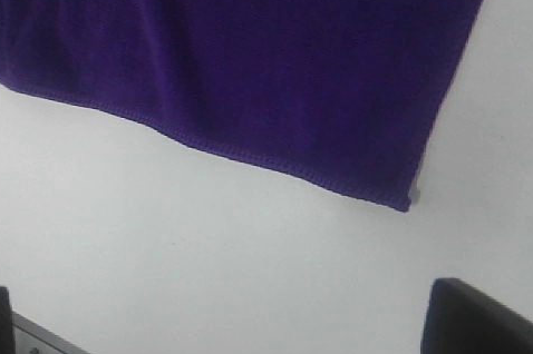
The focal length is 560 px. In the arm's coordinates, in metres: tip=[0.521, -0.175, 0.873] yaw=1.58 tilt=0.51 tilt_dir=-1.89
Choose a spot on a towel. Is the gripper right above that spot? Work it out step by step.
Towel: at (193, 32)
Spot straight below the gripper: (353, 198)
Error right in the image ≈ -0.078 m
Error up in the image ≈ 0.068 m
Image right, in the arm's axes = (cos(yaw), sin(yaw)) = (cos(1.58), sin(1.58)) = (-0.009, 1.000)
Image up, in the arm's axes = (-sin(yaw), cos(yaw)) = (-1.000, -0.009)
Move = error right * image right + error up * image up = -0.078 * (-0.009, 1.000) + 0.068 * (-1.000, -0.009) = (-0.067, -0.079) m
Target = tip + move = (0.521, -0.175) + (-0.067, -0.079) = (0.454, -0.254) m
Distance to move = sqrt((-0.067)^2 + (-0.079)^2) = 0.104 m
Lined up (within 0.02 m)? 0.104 >= 0.02, so no
